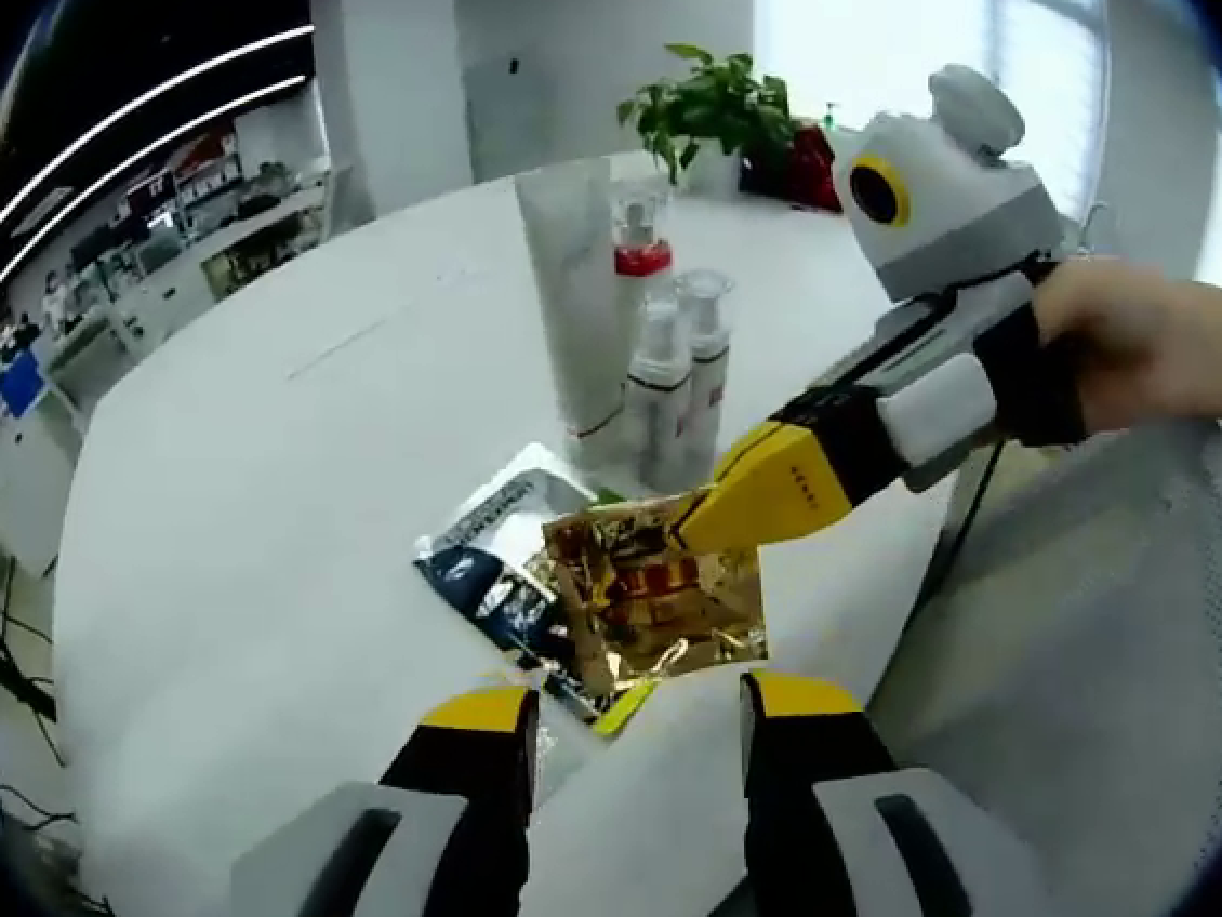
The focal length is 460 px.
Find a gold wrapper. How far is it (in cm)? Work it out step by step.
Pixel: (656, 610)
Endpoints: (567, 611), (758, 563)
Apparent span = √((758 − 567)² + (611 − 563)²) = 197 px
True span ≈ 6.2 cm
Distance = focal length × true span / apparent span = 460 × 6.2 / 197 = 14.5 cm
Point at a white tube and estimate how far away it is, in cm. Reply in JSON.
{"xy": [563, 200], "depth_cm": 18.1}
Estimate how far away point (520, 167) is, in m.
2.78
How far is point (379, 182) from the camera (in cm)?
206.5
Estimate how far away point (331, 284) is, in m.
0.59
